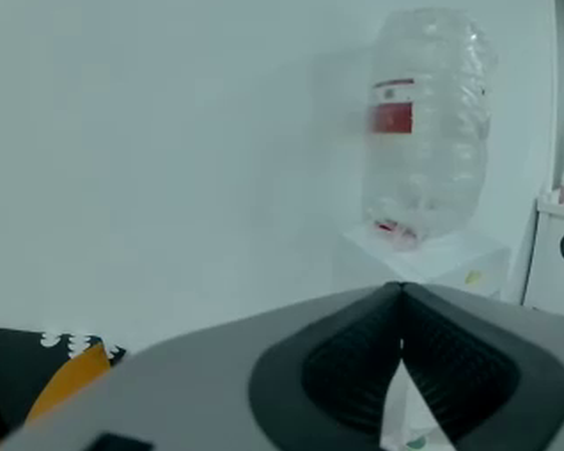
how far apart the bottle near (426, 132) and the point at (501, 144)
673 mm
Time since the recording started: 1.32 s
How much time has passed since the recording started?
1.32 s have passed since the recording started.
How far away from the viewer does the point at (557, 222) sit?
838 mm
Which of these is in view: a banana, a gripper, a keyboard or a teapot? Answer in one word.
Gripper
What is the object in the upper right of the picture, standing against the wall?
A large clear plastic bottle
From the camera, how far is the point at (183, 100)?
490 mm
Is the bottle near (426, 132) or is the point at (192, 190) the farther one from the camera?
the point at (192, 190)
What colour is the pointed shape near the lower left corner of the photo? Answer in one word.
Orange
